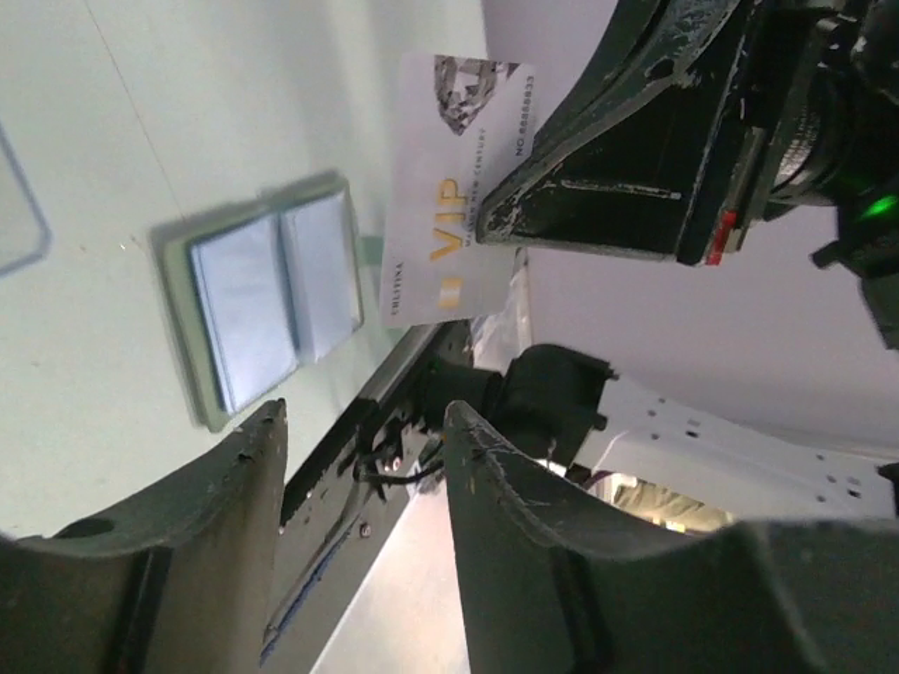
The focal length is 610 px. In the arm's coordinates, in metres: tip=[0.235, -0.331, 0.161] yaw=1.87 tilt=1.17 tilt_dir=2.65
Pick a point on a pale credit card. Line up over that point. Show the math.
Pale credit card: at (465, 104)
Going straight down, the gripper lands at: (16, 356)
Gap right in the picture ≈ 0.059 m
Gap up in the picture ≈ 0.083 m
Picture right, in the arm's axes = (cos(yaw), sin(yaw)) = (cos(1.87), sin(1.87)) = (-0.295, 0.956)
Picture up, in the arm's axes = (-sin(yaw), cos(yaw)) = (-0.956, -0.295)
Move = gap right × picture right + gap up × picture up = 0.059 × (-0.295, 0.956) + 0.083 × (-0.956, -0.295) = (-0.097, 0.032) m
Target = tip + move = (0.235, -0.331) + (-0.097, 0.032) = (0.138, -0.299) m
Distance to move = √((-0.097)² + 0.032²) = 0.102 m
Lined up to begin with (within 0.02 m)? 0.102 ≥ 0.02, so no
